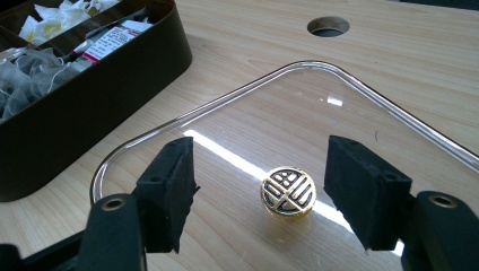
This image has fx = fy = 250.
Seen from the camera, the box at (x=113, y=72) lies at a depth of 21.9 cm.
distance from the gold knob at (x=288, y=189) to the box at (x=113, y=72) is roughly 18.3 cm
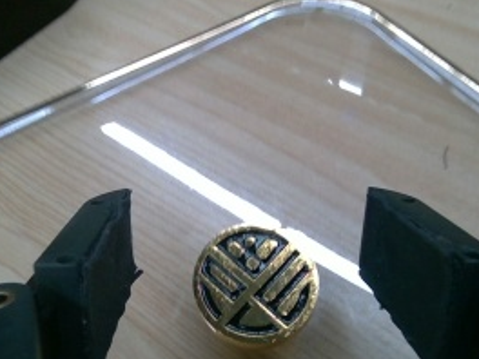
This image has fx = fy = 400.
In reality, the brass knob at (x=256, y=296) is 3.2 cm wide.
